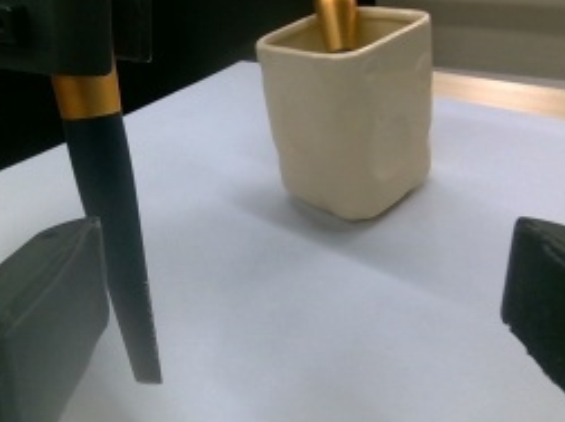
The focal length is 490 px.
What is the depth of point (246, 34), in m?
1.007
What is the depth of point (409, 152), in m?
0.292
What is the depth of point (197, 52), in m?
0.930
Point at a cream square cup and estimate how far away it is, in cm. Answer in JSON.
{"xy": [351, 97], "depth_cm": 25.0}
